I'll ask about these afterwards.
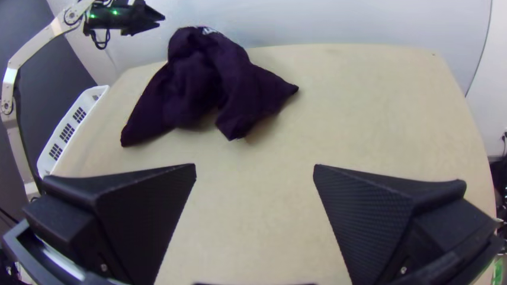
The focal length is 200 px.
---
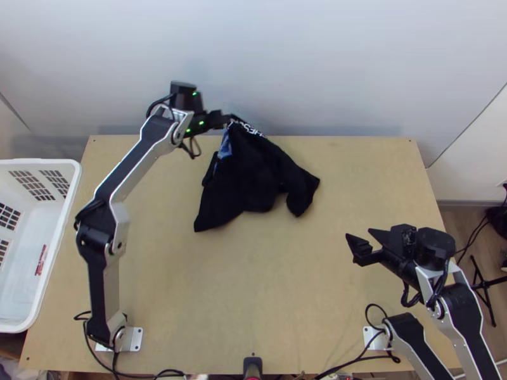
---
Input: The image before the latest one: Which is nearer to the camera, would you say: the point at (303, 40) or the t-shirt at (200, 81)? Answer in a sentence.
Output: The t-shirt at (200, 81) is in front.
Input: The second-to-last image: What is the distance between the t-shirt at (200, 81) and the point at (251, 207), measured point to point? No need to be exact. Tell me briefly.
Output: Somewhere around 24 centimetres.
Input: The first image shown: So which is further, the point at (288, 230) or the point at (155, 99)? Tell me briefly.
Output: Probably the point at (155, 99).
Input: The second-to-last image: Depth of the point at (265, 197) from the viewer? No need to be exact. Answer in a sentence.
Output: The point at (265, 197) sits about 28 centimetres away.
